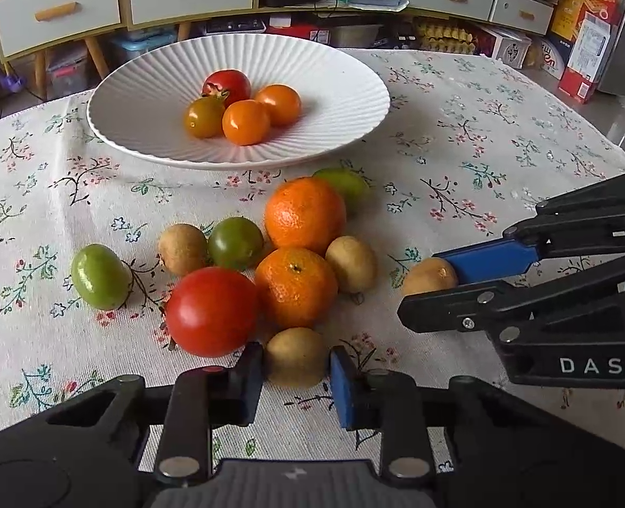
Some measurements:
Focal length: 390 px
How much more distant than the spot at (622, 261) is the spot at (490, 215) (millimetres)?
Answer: 146mm
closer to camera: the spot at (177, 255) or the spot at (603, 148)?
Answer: The spot at (177, 255)
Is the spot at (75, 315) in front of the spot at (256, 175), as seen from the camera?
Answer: Yes
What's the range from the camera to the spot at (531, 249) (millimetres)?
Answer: 151mm
